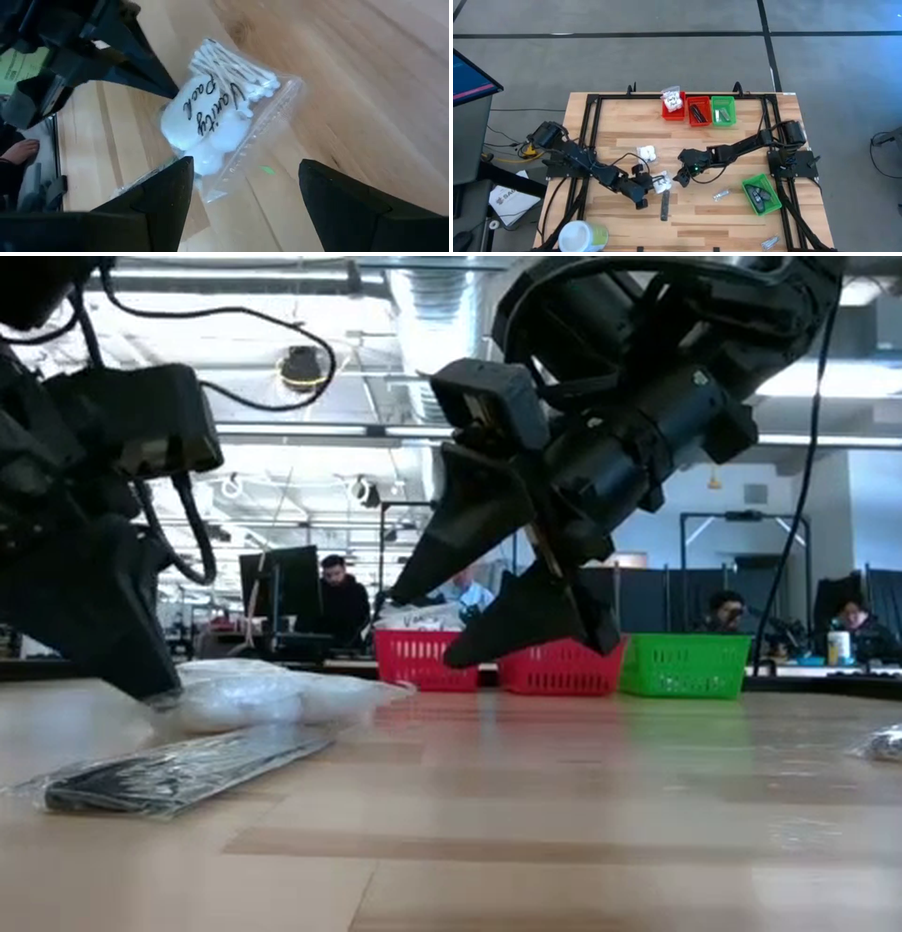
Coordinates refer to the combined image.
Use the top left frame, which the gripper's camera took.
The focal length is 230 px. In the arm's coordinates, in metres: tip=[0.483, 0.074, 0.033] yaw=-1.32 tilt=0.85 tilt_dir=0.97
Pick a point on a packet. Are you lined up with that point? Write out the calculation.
Packet: pixel (218, 119)
Spot straight below the gripper: (281, 169)
Gap right in the image ≈ -0.030 m
Gap up in the image ≈ 0.031 m
Image right, in the arm's axes = (cos(yaw), sin(yaw)) = (cos(-1.32), sin(-1.32)) = (0.248, -0.969)
Image up, in the arm's axes = (-sin(yaw), cos(yaw)) = (0.969, 0.248)
Move = gap right · image right + gap up · image up = -0.030 · (0.248, -0.969) + 0.031 · (0.969, 0.248) = (0.023, 0.037) m
Goal = tip + move = (0.483, 0.074) + (0.023, 0.037) = (0.506, 0.111) m
Distance to move = √(0.023² + 0.037²) = 0.044 m
Lined up (within 0.02 m)? 0.044 ≥ 0.02, so no
